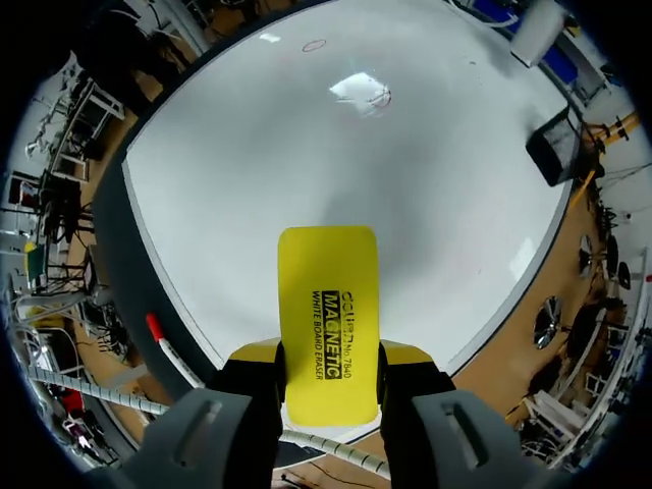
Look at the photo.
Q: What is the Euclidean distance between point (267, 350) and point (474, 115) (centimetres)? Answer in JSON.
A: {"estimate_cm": 31.6}
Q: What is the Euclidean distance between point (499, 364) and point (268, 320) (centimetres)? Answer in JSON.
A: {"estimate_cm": 29.0}
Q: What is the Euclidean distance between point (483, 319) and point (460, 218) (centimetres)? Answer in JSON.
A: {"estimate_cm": 11.0}
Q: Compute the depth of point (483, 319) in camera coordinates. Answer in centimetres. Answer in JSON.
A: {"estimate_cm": 17.8}
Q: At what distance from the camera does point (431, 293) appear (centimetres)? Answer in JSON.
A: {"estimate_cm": 18.4}
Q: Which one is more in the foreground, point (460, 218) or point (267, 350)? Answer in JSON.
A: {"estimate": "point (267, 350)"}
